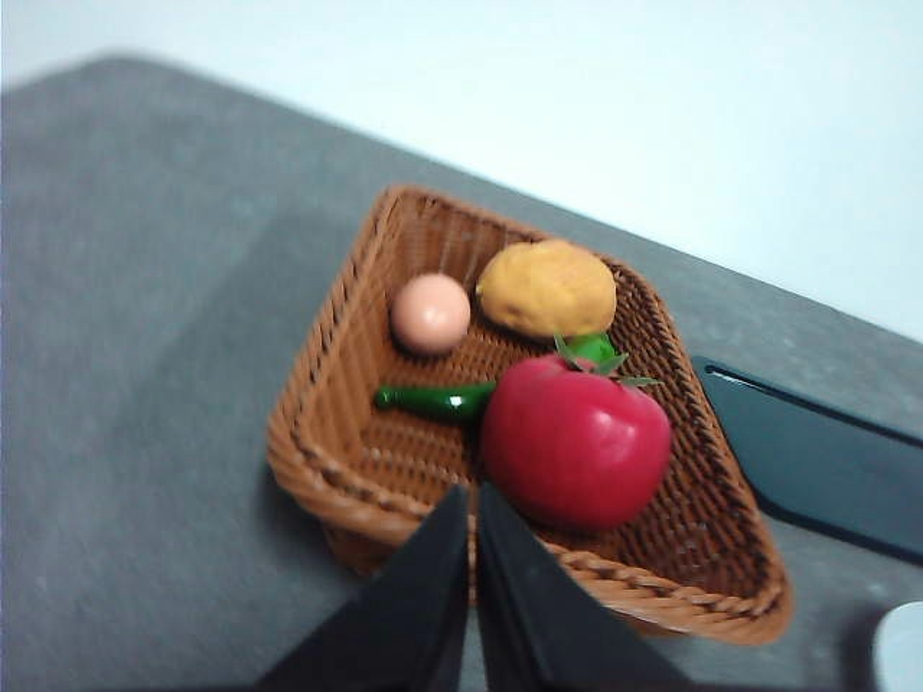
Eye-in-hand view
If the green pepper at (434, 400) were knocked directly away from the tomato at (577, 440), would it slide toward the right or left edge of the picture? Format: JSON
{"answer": "left"}

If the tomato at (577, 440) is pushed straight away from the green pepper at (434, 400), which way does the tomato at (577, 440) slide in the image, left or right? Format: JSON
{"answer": "right"}

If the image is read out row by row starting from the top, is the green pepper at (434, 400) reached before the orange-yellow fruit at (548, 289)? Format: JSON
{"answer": "no"}

